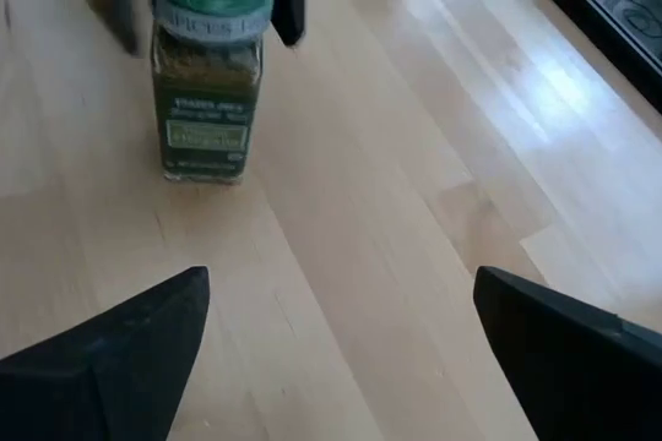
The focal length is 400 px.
- the green jar at x=209, y=22 from gripper fingertips: 0.097 meters
- approach-axis distance from fingertips to the green-lidded spice jar at x=206, y=75: 0.063 meters
- required vertical gripper shift to the green-lidded spice jar at x=206, y=75, wrist frame: up: 0.055 meters
